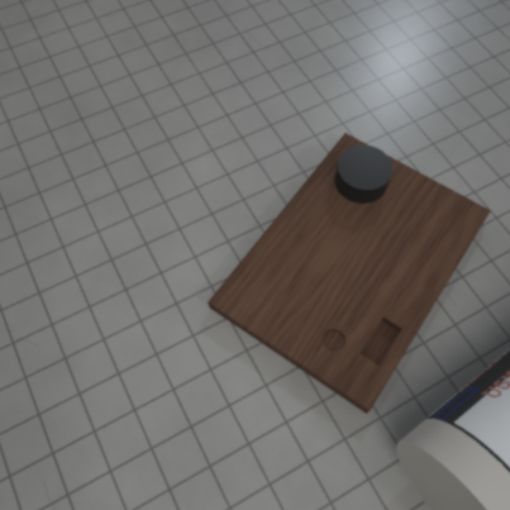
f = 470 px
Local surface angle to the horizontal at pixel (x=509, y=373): 57 degrees
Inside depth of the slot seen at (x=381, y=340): 0.5 cm
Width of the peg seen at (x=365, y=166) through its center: 3.1 cm
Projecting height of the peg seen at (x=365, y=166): 1.3 cm
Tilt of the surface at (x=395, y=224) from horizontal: 0 degrees
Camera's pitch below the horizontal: 62 degrees
